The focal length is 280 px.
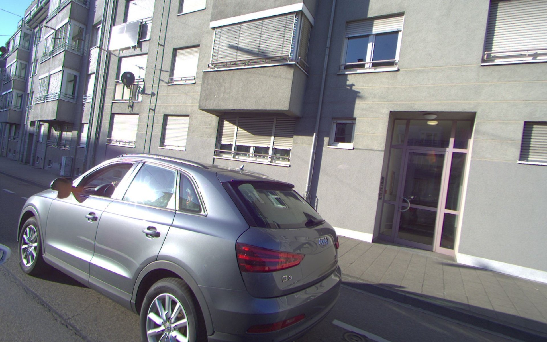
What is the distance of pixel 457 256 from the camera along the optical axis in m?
6.44

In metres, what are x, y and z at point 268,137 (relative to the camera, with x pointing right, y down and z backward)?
(-0.21, -1.29, -9.23)

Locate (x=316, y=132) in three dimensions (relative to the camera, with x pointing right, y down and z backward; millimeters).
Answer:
(1203, -1299, -8135)

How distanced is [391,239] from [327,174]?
8.06ft

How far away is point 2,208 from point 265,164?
677 cm

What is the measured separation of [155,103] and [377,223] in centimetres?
1011

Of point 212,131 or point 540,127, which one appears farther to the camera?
point 212,131

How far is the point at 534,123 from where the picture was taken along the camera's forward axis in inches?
234

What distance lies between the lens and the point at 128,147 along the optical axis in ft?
42.3

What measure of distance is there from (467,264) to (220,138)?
8.12 metres

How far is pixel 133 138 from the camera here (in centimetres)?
1294

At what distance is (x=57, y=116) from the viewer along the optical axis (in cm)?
1597

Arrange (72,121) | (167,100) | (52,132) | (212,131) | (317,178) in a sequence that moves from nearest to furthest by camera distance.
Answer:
(317,178)
(212,131)
(167,100)
(72,121)
(52,132)

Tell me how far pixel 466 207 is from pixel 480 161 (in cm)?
101

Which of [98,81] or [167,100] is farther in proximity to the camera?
[98,81]

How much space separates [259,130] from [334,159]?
9.39ft

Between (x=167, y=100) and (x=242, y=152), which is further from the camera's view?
(x=167, y=100)

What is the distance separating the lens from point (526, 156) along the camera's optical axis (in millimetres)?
5957

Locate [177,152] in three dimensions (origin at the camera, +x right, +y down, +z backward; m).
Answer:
(-3.89, -1.01, -11.24)

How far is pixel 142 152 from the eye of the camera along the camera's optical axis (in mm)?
12363

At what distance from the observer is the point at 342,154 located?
7844mm

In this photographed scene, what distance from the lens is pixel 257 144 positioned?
9.44 m

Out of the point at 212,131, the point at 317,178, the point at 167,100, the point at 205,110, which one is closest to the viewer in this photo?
the point at 317,178
